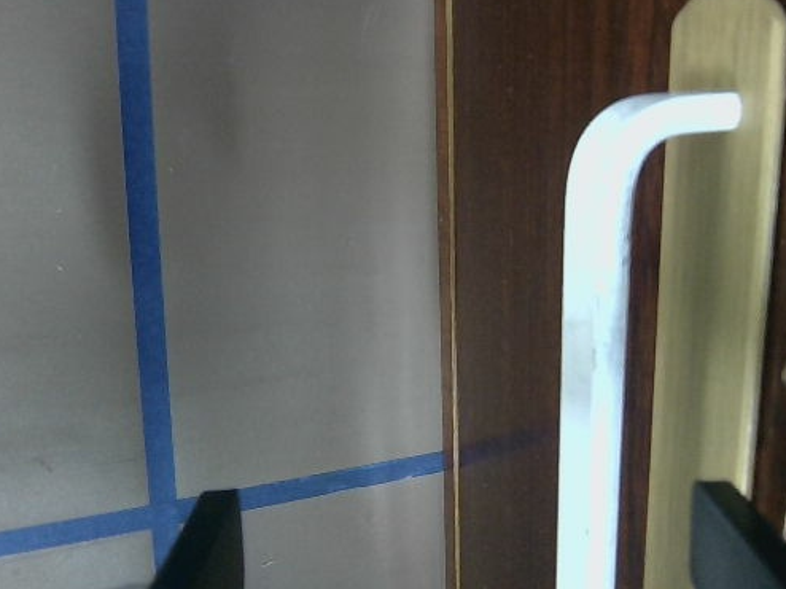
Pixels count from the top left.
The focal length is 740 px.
In this wrist-cam shot, is the shut drawer near (527, 250) on the left or the right side of the fingers? right
If the end effector travels 3 centimeters straight along where it's pointed, does it stop short of the shut drawer near (527, 250)? yep
In the wrist cam, what up/down offset separates the end effector's pointing axis from the shut drawer near (527, 250)? 4.4 centimeters up
